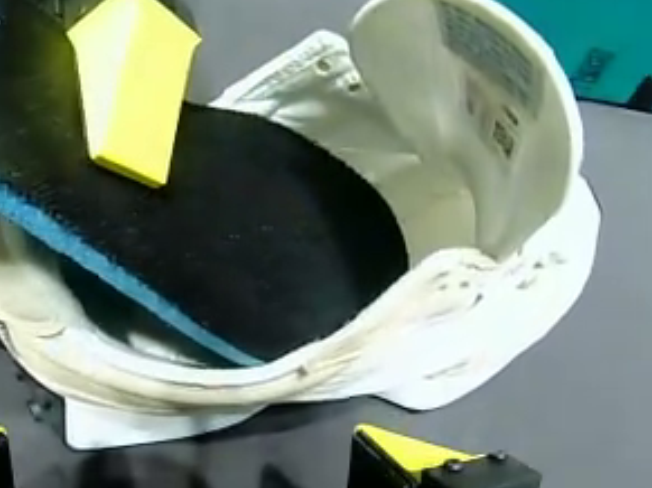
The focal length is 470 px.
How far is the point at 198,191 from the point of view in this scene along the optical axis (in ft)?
0.366

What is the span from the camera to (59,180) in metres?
0.071

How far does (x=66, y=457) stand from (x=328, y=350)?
0.428 ft

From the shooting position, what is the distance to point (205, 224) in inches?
4.29

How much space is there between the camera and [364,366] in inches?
5.09

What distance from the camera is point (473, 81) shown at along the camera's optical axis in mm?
125

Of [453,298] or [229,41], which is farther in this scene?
[229,41]

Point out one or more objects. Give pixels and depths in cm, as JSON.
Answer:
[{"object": "shoe", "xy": [462, 292], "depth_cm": 12.0}]

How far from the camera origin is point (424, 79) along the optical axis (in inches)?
5.43

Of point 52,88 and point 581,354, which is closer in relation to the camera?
point 52,88

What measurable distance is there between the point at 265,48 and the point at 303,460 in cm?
25.8

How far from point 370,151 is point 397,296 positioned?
0.276 feet

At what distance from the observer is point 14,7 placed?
72 millimetres

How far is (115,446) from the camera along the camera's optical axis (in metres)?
0.169

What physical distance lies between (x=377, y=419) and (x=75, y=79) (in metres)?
0.182

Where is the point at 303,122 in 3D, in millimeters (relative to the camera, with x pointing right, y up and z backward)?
(-7, 43, -166)

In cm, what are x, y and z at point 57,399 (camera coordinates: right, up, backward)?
(-11.1, -6.7, -17.0)

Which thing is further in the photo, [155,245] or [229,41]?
[229,41]
